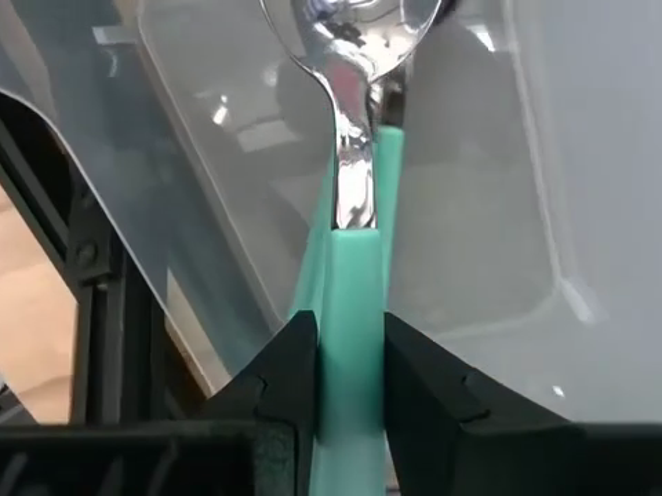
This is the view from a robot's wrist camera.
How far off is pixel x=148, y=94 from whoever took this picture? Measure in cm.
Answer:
16
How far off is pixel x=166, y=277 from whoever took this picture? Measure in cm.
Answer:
15
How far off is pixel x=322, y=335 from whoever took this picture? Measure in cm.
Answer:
9
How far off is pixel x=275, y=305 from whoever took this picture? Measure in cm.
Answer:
21
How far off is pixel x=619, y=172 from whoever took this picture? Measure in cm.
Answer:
16
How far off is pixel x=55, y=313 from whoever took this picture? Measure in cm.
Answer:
23
